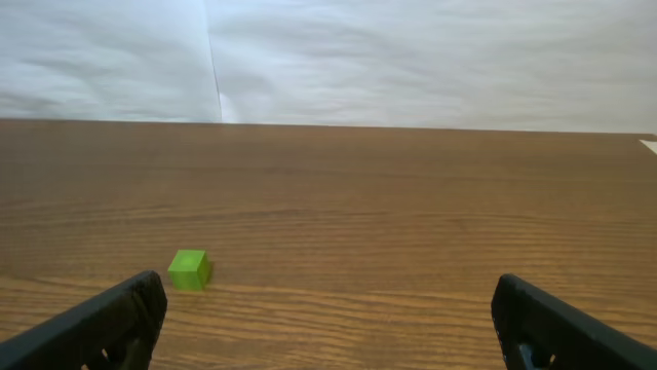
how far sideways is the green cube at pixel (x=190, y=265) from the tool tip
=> Left by 12.5 centimeters
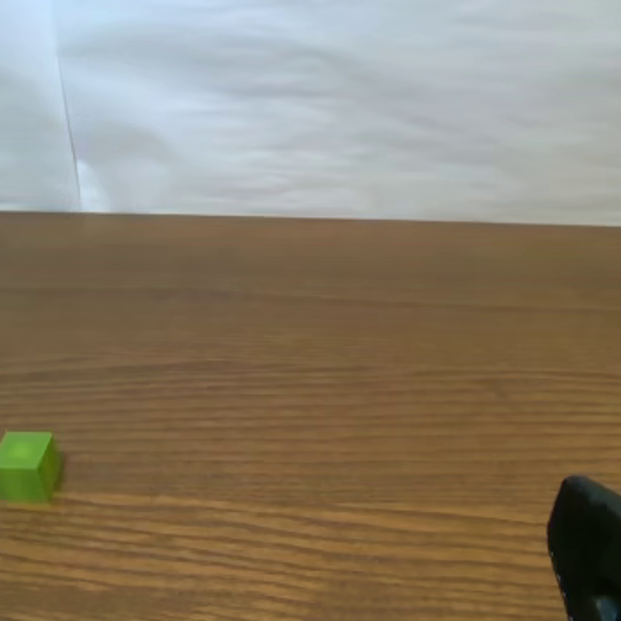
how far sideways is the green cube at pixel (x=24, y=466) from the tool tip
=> Left by 12.3 centimeters
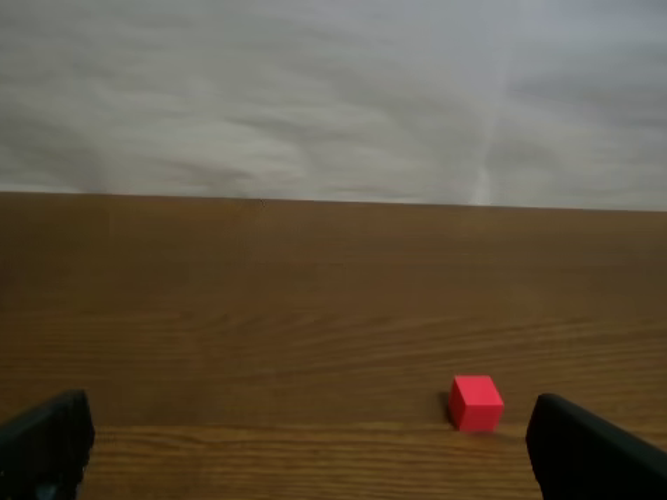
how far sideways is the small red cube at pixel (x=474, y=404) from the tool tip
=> Right by 10.2 centimeters
